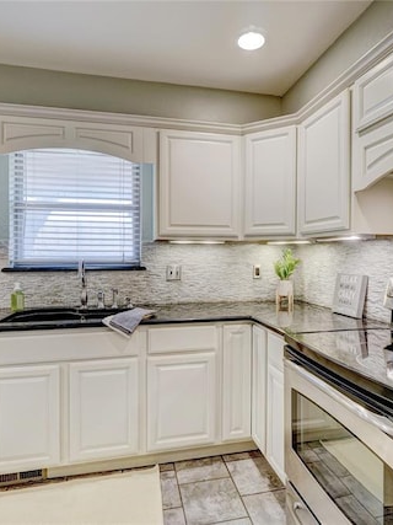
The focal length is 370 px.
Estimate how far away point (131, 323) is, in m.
2.184
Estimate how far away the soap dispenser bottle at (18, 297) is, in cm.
251.4
